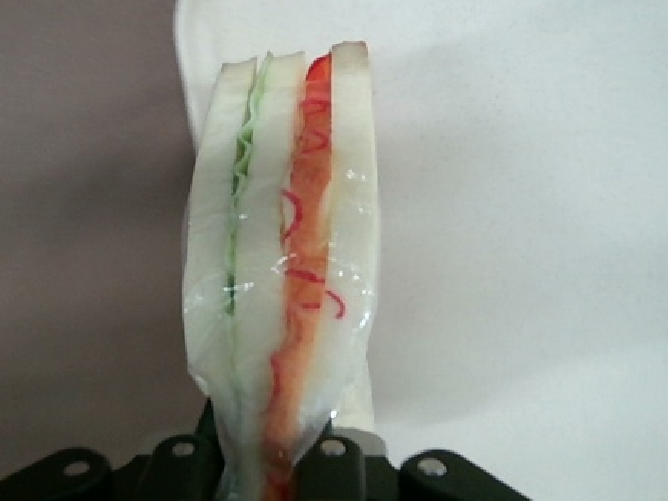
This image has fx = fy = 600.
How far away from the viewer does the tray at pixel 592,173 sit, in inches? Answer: 8.8 in.
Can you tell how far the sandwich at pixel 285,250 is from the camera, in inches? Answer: 4.7 in.
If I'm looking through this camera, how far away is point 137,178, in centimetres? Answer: 23.8 cm.
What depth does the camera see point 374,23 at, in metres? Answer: 0.213 m.
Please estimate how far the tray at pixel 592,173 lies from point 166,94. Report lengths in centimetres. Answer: 16.6 cm.
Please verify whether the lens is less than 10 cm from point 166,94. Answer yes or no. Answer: No.
